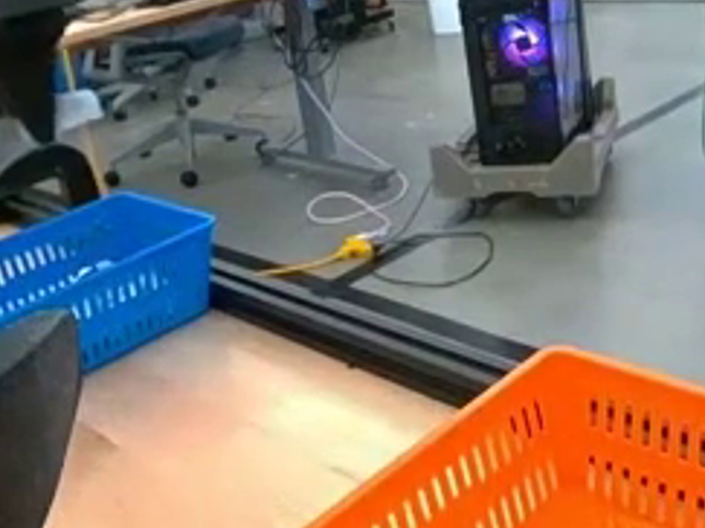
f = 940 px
### Point [355, 132] and point [567, 465]: which one is nearer to the camera?
point [567, 465]

### Point [561, 485] and point [36, 239]: which one is nearer to the camera?
point [561, 485]

### Point [671, 195] and point [259, 166]: which one is nearer to the camera?
point [671, 195]

### What is the depth value of point [700, 401]? In centimetres, please. Round it. Just the number.
32

### Point [355, 132] from point [36, 239], distance? In centimetres, please. Round it. Just the number.
285

### Give an estimate of the distance between point [671, 195] and point [567, 465]. In centimetres, please. Round it. Just the number.
229

